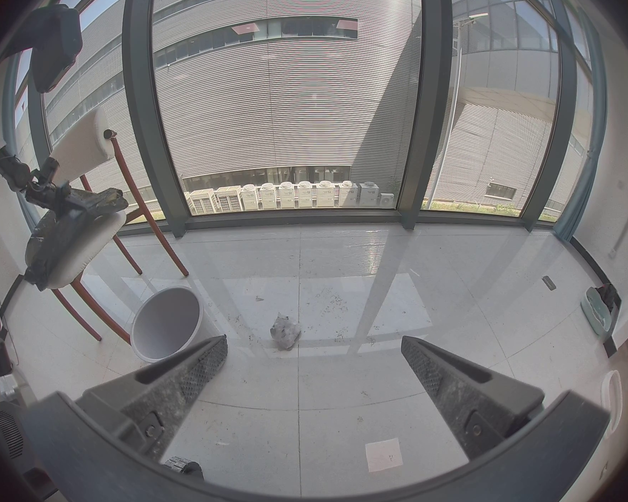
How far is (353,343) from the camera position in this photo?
1.718ft

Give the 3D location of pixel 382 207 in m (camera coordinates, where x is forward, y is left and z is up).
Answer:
(1.024, -0.399, 0.250)

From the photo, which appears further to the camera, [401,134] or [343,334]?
[401,134]

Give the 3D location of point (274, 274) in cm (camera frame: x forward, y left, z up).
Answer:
(74.8, 16.2, -9.5)

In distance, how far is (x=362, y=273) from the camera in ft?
2.41

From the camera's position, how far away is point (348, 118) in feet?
2.36

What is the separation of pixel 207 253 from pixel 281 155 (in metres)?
0.61

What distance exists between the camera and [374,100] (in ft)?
2.17

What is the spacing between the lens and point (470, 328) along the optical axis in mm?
508

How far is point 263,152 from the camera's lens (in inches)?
32.39

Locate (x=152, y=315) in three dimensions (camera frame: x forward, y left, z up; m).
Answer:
(0.411, 0.465, -0.185)

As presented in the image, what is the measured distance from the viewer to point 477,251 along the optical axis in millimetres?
802

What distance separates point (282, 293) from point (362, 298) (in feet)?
0.96

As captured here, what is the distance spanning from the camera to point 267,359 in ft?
1.62

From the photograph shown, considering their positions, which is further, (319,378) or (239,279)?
(239,279)

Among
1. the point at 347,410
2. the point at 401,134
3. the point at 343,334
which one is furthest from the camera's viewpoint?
the point at 401,134

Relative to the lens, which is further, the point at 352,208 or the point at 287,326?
the point at 352,208

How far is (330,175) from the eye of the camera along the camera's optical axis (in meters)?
0.91

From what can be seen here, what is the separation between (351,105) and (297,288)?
2.694 ft

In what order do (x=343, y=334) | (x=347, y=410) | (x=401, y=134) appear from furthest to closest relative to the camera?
(x=401, y=134) → (x=343, y=334) → (x=347, y=410)

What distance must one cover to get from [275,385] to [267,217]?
806 mm

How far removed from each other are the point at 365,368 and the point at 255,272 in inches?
21.51

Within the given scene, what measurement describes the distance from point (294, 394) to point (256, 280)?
448 mm
